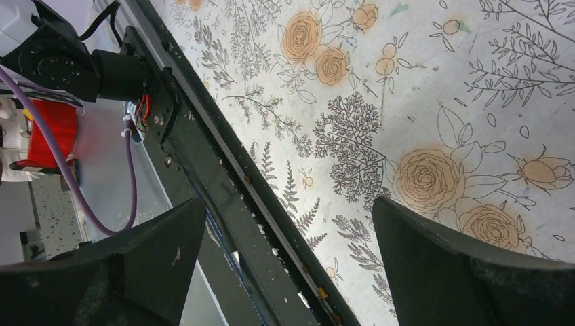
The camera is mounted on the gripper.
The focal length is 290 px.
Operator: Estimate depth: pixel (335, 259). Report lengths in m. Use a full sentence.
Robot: Looking through the camera, pixel (335, 259) is about 0.225 meters away.
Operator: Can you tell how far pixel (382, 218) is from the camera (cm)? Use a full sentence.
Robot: Measured from the camera, pixel (382, 218) is 13.4 centimeters away.
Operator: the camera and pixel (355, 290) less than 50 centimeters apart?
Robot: yes
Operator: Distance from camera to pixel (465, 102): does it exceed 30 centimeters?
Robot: no
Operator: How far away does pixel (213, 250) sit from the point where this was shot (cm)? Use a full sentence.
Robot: The distance from the camera to pixel (213, 250) is 32.8 centimeters.
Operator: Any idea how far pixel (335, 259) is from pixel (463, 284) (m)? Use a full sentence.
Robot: The straight-line distance between pixel (335, 259) and pixel (463, 284) is 0.160 meters.
